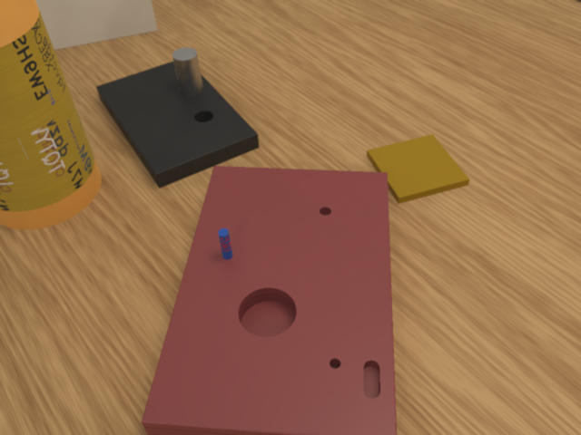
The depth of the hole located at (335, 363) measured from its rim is 0.2 inches.
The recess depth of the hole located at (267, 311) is 0.4 inches.
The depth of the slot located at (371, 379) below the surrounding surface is 0.2 inches.
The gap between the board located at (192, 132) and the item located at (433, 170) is 2.7 inches.
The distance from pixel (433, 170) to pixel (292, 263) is 4.7 inches.
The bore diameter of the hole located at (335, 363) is 0.2 inches.
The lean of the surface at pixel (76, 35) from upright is 0°.
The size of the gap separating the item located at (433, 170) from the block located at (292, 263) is 0.3 inches.
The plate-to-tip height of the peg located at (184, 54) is 1.1 inches.
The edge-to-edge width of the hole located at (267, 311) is 1.0 inches.
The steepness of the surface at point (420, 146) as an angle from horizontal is 0°.
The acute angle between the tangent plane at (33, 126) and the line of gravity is 0°.
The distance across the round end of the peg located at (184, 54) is 0.6 inches.
